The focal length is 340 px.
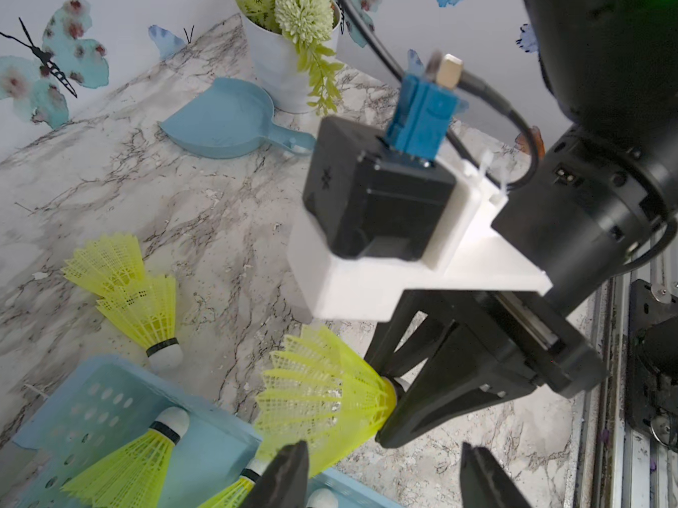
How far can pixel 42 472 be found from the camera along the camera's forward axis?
246 millimetres

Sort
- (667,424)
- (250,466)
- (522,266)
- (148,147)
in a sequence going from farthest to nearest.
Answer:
(148,147) > (667,424) > (250,466) > (522,266)

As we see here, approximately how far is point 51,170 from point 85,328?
0.204 meters

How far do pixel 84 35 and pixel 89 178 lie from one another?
167 millimetres

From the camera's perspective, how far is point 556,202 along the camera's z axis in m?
0.129

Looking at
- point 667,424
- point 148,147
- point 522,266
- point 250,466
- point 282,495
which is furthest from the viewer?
point 148,147

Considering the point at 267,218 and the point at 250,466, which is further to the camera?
the point at 267,218

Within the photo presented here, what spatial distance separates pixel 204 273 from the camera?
0.392 metres

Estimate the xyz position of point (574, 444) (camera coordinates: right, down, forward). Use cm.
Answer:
(24.9, 18.9, 32.3)

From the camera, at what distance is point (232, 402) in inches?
12.93

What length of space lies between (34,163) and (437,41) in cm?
57.6

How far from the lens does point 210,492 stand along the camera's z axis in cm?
28.8

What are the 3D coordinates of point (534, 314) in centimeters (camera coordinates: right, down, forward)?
(7.4, 2.1, 11.9)

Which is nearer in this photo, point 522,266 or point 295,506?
point 295,506

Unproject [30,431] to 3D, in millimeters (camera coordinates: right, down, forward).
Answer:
(-192, 106, 236)

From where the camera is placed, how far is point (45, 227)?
40.7 centimetres

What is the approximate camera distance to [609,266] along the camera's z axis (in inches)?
4.86

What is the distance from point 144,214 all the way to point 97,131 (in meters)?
0.145

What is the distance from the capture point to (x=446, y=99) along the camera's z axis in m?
0.084

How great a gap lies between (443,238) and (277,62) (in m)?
0.434

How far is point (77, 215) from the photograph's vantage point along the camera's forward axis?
418mm

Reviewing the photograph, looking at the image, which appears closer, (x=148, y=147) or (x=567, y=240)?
(x=567, y=240)

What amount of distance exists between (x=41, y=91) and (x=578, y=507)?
72.2 centimetres
